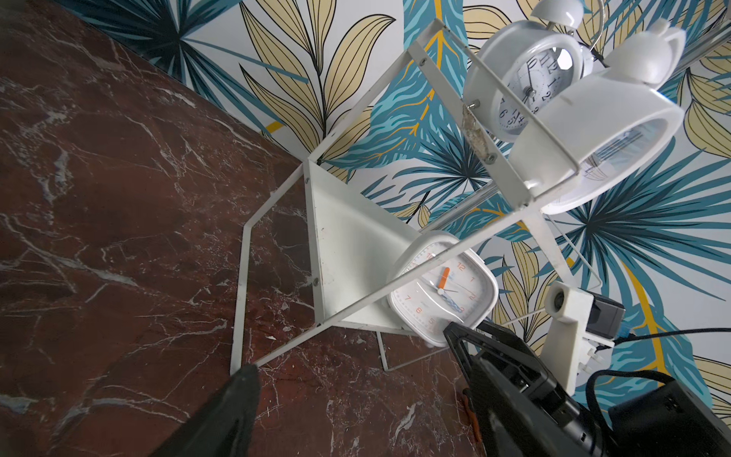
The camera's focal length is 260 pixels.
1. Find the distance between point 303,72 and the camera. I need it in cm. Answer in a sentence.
Along the camera's viewing axis, point 303,72 is 52.5 cm out.
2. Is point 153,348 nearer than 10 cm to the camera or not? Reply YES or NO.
NO
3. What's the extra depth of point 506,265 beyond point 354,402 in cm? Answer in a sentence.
The depth of point 506,265 exceeds that of point 354,402 by 41.9 cm.
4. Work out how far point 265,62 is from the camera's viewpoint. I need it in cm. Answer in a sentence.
Seen from the camera, point 265,62 lies at a depth of 49.6 cm.
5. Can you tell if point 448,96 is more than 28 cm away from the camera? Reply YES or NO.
NO
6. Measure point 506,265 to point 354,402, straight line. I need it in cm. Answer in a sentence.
Going straight from point 506,265 to point 354,402 covers 64.2 cm.
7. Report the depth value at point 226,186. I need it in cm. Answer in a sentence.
Along the camera's viewing axis, point 226,186 is 42.1 cm out.
